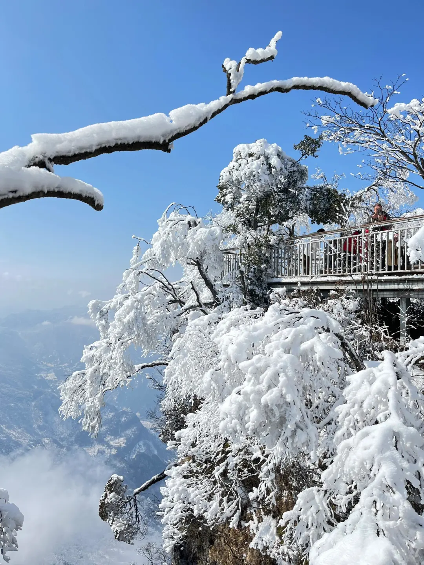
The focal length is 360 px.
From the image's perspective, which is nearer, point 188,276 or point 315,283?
point 315,283

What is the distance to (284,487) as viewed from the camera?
23.0 ft

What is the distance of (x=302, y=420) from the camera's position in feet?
10.8

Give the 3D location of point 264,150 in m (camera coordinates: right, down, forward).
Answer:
(1.94, -4.84, 13.23)

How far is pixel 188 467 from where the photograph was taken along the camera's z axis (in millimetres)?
9227

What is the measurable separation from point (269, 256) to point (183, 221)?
2.92 m

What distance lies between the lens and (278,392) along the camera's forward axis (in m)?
3.13

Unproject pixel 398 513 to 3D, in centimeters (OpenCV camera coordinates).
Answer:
(120, 148, 232)

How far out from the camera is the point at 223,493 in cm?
819

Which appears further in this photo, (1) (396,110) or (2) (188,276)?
(2) (188,276)

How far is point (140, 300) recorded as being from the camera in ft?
35.8

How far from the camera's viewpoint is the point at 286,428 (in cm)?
320

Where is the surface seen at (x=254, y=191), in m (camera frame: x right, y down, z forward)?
(1.55, -3.32, 13.07)

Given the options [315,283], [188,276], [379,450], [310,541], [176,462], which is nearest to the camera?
[379,450]

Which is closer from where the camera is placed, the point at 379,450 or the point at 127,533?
the point at 379,450

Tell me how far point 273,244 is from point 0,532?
941cm

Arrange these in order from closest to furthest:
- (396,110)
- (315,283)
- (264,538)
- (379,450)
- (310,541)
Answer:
(379,450), (310,541), (396,110), (264,538), (315,283)

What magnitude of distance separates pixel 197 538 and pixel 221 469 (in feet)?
13.9

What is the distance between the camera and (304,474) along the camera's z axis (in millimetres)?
5738

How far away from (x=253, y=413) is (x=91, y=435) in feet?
35.6

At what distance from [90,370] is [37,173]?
1162cm

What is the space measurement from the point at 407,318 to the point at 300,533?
4632 millimetres

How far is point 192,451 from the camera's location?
823 cm
